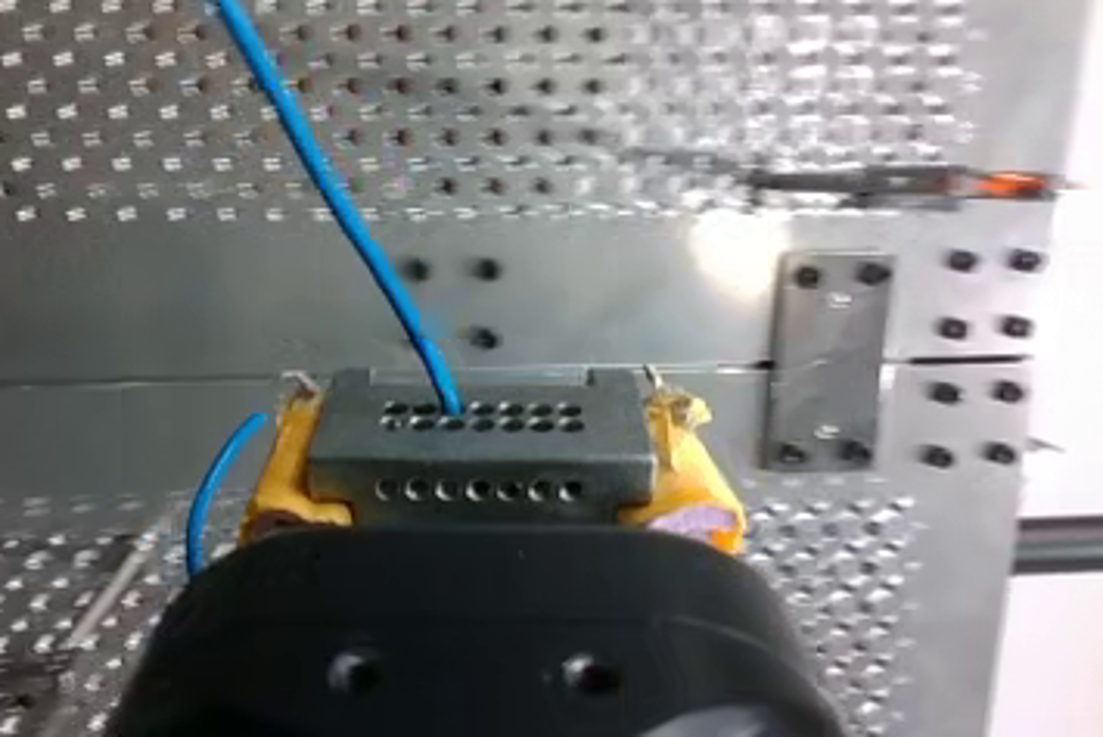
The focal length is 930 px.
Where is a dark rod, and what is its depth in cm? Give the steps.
Location: (1064, 542)
Edge pixels: (1075, 516), (1077, 569)
Size in pixels = sqrt((1077 - 1075)^2 + (569 - 516)^2) = 53 px
Actual size ≈ 2.7 cm
Distance = focal length * actual size / size in pixels = 930 * 2.7 / 53 = 47.4 cm
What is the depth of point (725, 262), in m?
0.409
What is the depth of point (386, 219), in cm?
39.3
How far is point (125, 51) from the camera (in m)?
0.370
